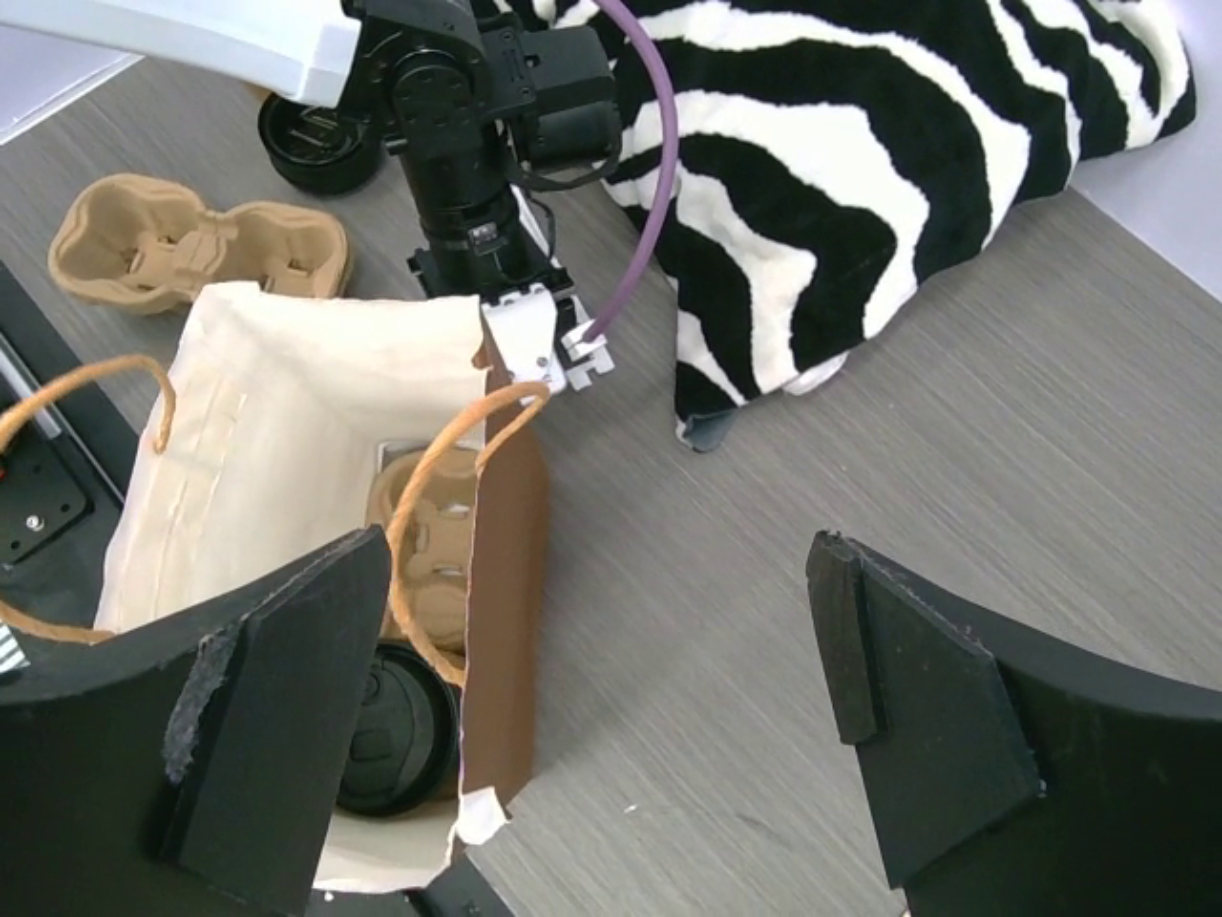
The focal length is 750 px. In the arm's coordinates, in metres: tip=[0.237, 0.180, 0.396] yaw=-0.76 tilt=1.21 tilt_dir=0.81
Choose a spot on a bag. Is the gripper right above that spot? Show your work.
Bag: at (291, 400)
Going straight down, the gripper lands at: (604, 667)
Error right in the picture ≈ -0.145 m
Error up in the picture ≈ 0.105 m
Picture right, in the arm's axes = (cos(yaw), sin(yaw)) = (cos(-0.76), sin(-0.76)) = (0.725, -0.689)
Picture up, in the arm's axes = (-sin(yaw), cos(yaw)) = (0.689, 0.725)
Move = error right × picture right + error up × picture up = -0.145 × (0.725, -0.689) + 0.105 × (0.689, 0.725) = (-0.033, 0.176) m
Target = tip + move = (0.237, 0.180) + (-0.033, 0.176) = (0.204, 0.356) m
Length of the move = √((-0.033)² + 0.176²) = 0.179 m
Lined up (within 0.02 m)? 0.179 ≥ 0.02, so no
